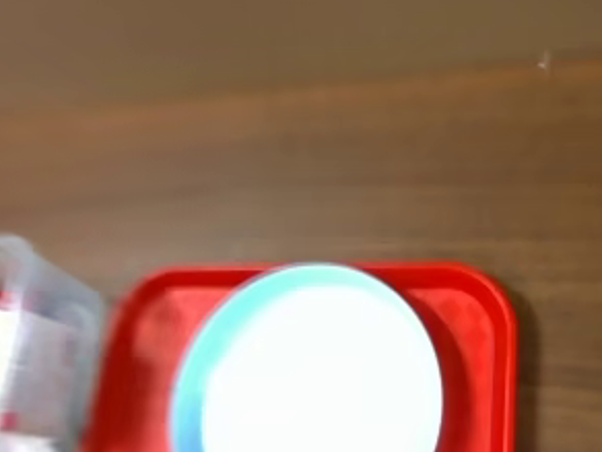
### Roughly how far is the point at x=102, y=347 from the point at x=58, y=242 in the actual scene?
Straight line: 4.9 inches.

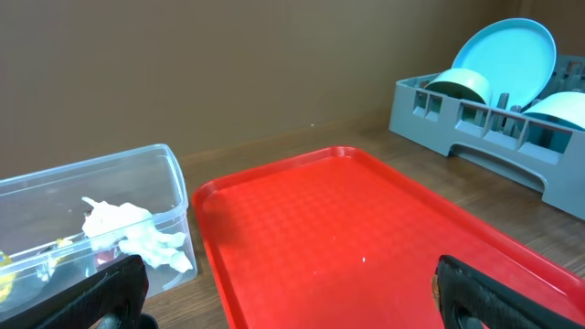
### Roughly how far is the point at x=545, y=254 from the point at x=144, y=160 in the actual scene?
Straight line: 19.3 inches.

